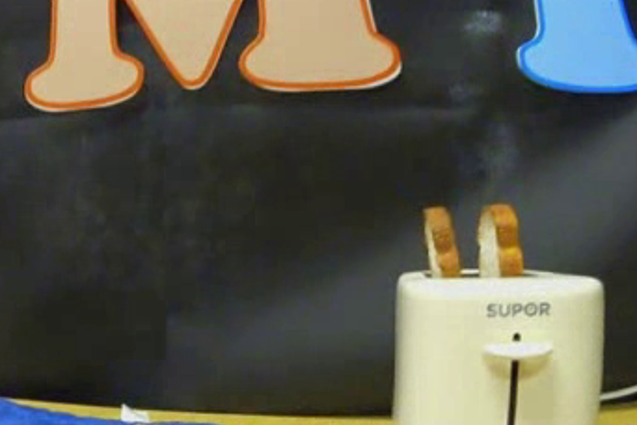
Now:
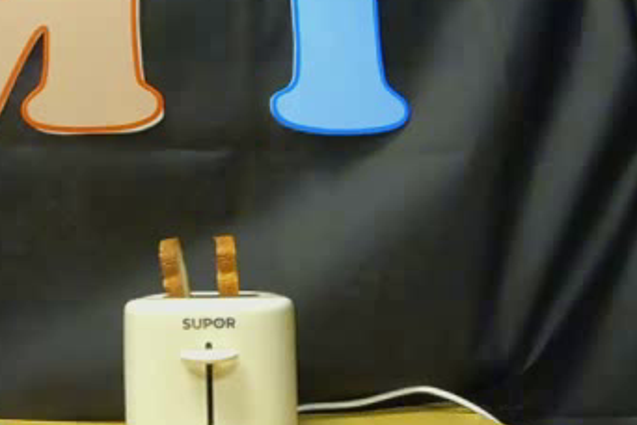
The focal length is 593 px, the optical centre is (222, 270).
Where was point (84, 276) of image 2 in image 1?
[314, 252]
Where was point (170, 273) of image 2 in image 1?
[442, 248]
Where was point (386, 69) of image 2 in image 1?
[631, 22]
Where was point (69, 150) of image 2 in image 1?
[295, 109]
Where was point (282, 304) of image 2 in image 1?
[589, 286]
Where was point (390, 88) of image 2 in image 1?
out of view
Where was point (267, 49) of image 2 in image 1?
out of view
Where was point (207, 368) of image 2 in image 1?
[513, 364]
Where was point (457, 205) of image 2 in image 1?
out of view
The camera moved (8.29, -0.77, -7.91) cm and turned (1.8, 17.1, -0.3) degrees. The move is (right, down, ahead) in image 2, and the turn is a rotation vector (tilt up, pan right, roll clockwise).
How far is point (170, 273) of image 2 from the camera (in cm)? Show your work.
Match in image 1: (442, 248)
Lens distortion: too large to triangulate
Estimated depth ~ 54.6 cm
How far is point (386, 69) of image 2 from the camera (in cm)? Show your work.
Match in image 1: (631, 22)
Lens distortion: too large to triangulate
Estimated depth ~ 72.2 cm
